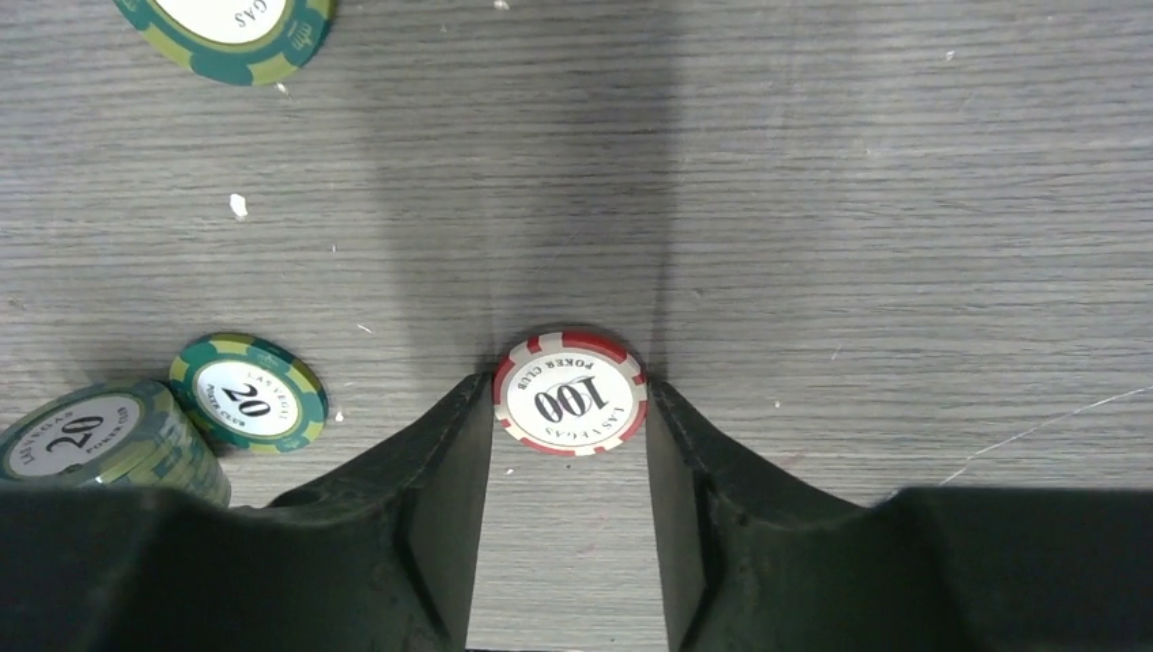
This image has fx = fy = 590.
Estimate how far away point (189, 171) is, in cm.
12.1
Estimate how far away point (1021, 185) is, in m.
0.115
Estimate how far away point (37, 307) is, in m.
0.143
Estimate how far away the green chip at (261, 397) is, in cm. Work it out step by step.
Actual size ~ 4.0 cm
Edge pixels: (173, 362), (324, 422)
Size in pixels = sqrt((324 - 173)**2 + (422 - 362)**2) = 162 px
Depth = focal length * actual size / size in pixels = 590 * 4.0 / 162 = 14.6 cm
